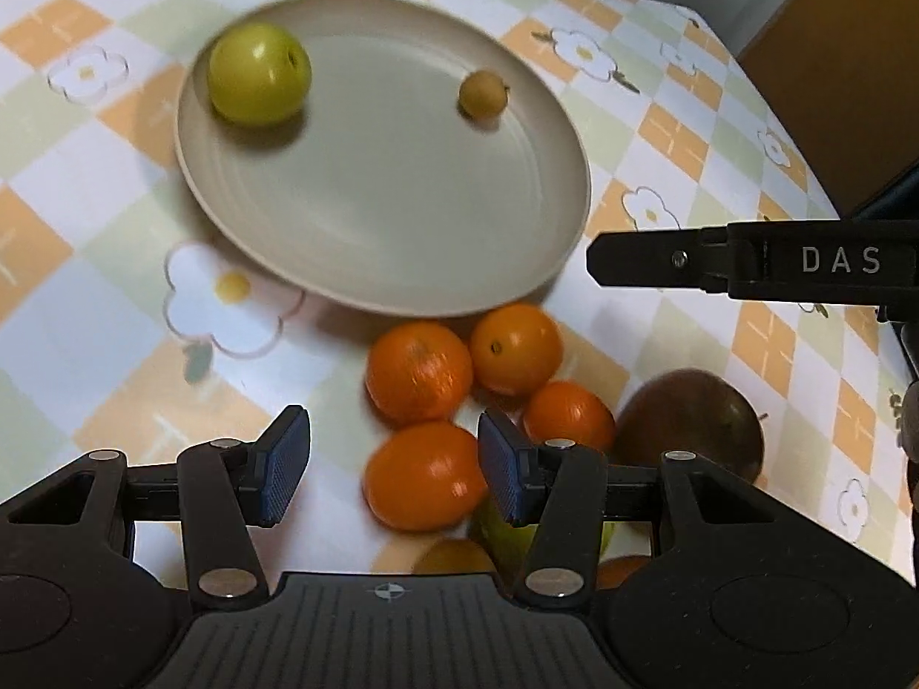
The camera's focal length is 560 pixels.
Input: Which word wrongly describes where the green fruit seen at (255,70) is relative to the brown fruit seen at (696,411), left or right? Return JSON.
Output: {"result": "right"}
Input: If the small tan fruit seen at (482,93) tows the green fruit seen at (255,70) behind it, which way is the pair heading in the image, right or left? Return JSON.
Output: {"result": "right"}
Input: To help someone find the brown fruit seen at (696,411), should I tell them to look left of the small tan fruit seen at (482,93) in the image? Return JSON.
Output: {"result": "no"}
